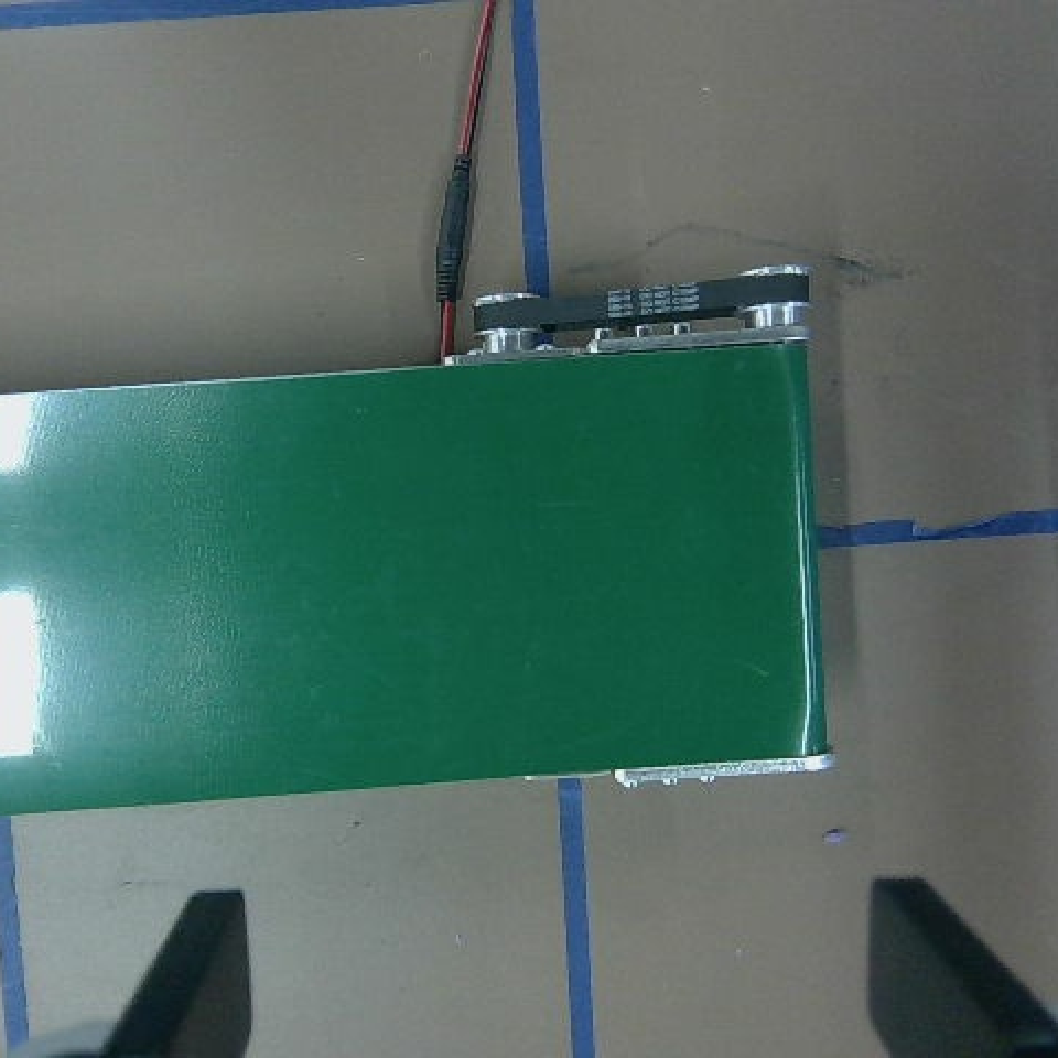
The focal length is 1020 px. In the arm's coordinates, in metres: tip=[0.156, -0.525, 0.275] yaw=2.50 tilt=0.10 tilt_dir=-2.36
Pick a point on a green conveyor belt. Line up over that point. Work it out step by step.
Green conveyor belt: at (296, 594)
Spot straight below the gripper: (501, 693)
Offset right in the image ≈ -0.074 m
Offset up in the image ≈ 0.037 m
Image right, in the arm's axes = (cos(yaw), sin(yaw)) = (cos(2.50), sin(2.50)) = (-0.801, 0.598)
Image up, in the arm's axes = (-sin(yaw), cos(yaw)) = (-0.598, -0.801)
Move = offset right × image right + offset up × image up = -0.074 × (-0.801, 0.598) + 0.037 × (-0.598, -0.801) = (0.037, -0.074) m
Target = tip + move = (0.156, -0.525) + (0.037, -0.074) = (0.193, -0.599) m
Distance to move = √(0.037² + (-0.074)²) = 0.083 m
Lined up to begin with (within 0.02 m)? 0.083 ≥ 0.02, so no
